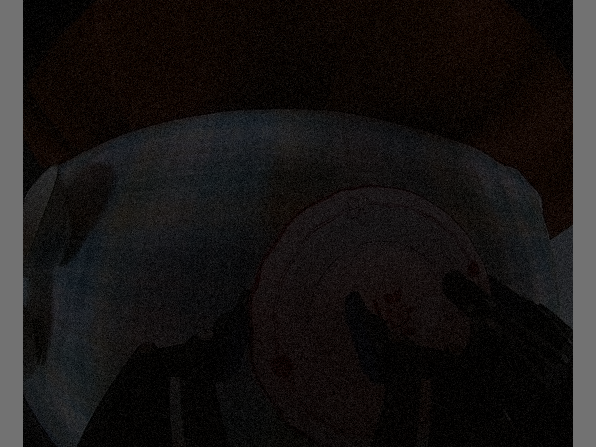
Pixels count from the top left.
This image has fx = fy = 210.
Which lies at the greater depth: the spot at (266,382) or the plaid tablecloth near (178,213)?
plaid tablecloth near (178,213)
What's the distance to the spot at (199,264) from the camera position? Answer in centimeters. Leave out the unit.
14
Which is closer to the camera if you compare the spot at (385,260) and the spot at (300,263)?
spot at (300,263)
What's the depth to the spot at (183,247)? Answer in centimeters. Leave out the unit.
15
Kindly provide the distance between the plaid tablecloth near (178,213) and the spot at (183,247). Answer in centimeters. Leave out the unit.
3
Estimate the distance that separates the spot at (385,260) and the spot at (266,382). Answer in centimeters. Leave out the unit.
11
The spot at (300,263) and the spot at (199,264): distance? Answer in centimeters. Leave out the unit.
8
